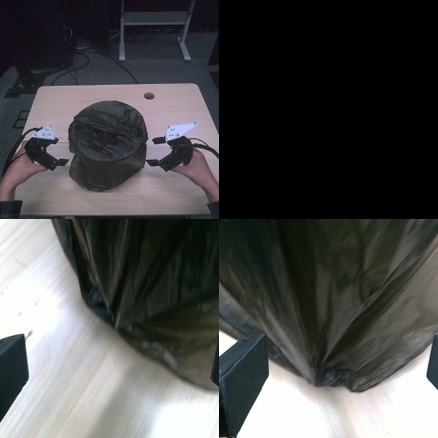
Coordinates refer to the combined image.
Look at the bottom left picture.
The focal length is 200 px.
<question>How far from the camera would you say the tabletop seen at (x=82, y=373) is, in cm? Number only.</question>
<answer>17.9</answer>
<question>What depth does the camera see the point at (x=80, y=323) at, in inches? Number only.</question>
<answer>7.8</answer>
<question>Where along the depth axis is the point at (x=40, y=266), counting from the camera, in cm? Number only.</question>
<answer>22.2</answer>
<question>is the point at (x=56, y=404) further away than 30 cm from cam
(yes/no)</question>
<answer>no</answer>
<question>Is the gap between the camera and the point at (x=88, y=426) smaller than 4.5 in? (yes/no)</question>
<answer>no</answer>
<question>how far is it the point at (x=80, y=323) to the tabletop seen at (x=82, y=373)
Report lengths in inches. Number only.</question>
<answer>2.0</answer>
